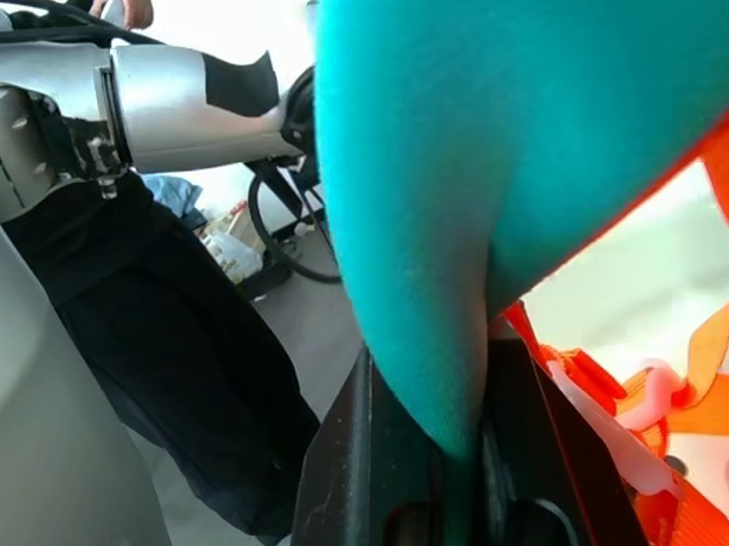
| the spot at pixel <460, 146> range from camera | 5.6 cm |
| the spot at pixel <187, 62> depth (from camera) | 29.3 cm |
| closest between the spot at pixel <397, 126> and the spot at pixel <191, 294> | the spot at pixel <397, 126> |
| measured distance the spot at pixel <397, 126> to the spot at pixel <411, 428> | 3.3 cm |
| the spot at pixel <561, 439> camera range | 6.4 cm |
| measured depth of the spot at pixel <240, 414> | 87.3 cm |
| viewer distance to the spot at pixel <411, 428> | 6.3 cm |
